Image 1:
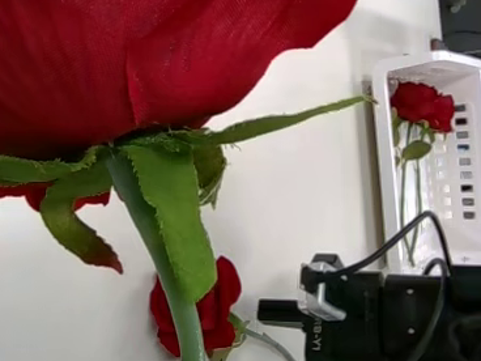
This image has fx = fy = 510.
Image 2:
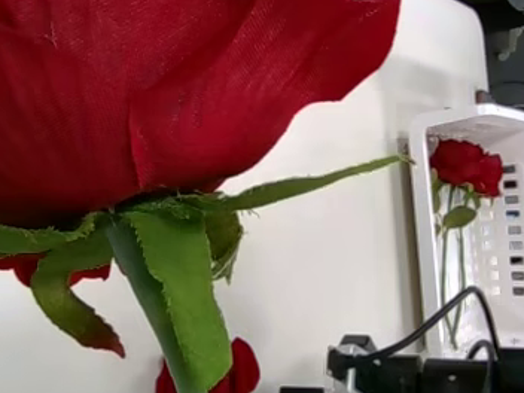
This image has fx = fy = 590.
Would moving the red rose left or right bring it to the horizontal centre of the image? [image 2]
Left
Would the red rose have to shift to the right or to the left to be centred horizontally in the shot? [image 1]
Left
